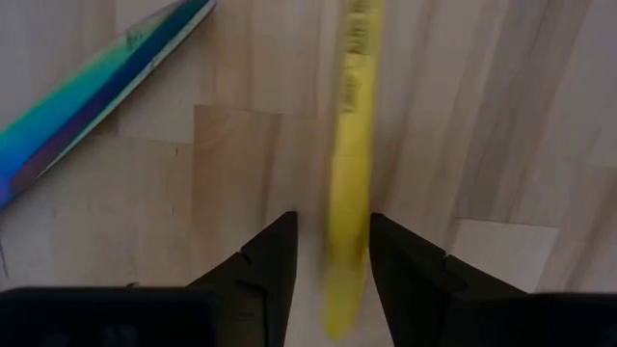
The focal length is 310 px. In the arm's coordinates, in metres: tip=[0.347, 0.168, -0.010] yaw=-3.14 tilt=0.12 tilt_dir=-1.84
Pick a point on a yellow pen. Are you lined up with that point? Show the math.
Yellow pen: at (349, 165)
Spot straight below the gripper: (339, 230)
Error right in the picture ≈ 0.002 m
Error up in the picture ≈ 0.025 m
Picture right, in the arm's axes = (cos(yaw), sin(yaw)) = (cos(-3.14), sin(-3.14)) = (-1.000, -0.002)
Picture up, in the arm's axes = (-sin(yaw), cos(yaw)) = (0.002, -1.000)
Move = error right * picture right + error up * picture up = 0.002 * (-1.000, -0.002) + 0.025 * (0.002, -1.000) = (-0.002, -0.025) m
New position = tip + move = (0.347, 0.168) + (-0.002, -0.025) = (0.345, 0.143) m
Distance to move = sqrt((-0.002)^2 + (-0.025)^2) = 0.025 m
Lined up (within 0.02 m)? 0.025 >= 0.02, so no
